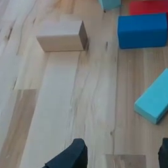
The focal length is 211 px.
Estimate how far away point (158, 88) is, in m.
0.22
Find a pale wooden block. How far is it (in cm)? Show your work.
Pixel: (61, 36)
Edges: (35, 36), (86, 35)
Apparent size = sqrt((86 - 35)**2 + (36 - 35)**2) = 51 px
Physical size ~ 6.7 cm
Depth = focal length * physical size / apparent size = 211 * 6.7 / 51 = 27.7 cm
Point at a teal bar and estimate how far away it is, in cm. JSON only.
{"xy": [161, 95], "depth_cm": 21.9}
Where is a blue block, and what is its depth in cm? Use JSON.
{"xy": [143, 30], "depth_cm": 25.3}
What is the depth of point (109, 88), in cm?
25.2
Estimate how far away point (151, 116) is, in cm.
21.2
